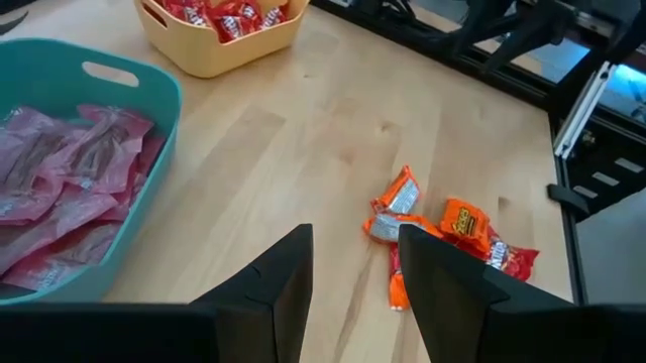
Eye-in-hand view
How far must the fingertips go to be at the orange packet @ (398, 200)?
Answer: 24.7 cm.
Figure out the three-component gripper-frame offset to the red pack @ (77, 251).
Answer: Left: 19.7 cm, down: 7.5 cm, forward: 11.4 cm.
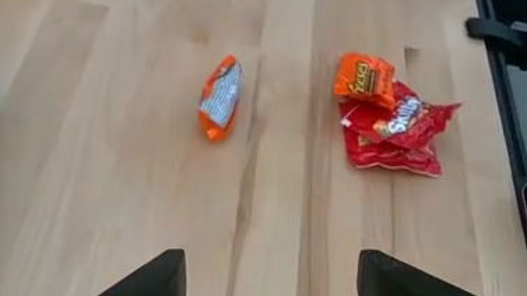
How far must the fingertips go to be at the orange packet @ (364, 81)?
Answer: 31.8 cm.
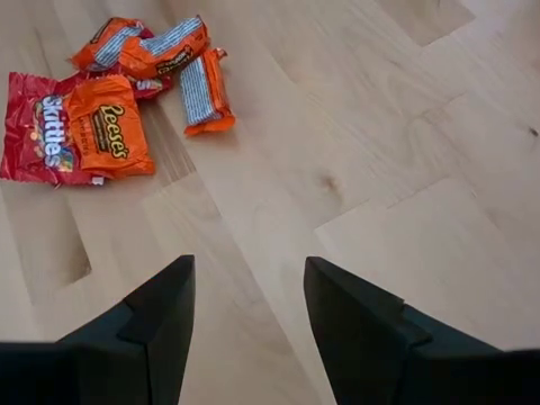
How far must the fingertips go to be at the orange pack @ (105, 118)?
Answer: 19.2 cm.
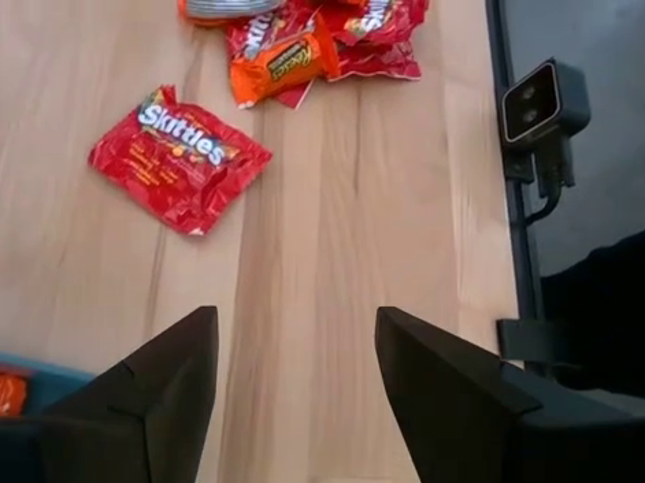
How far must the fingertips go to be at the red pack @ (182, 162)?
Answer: 17.5 cm.
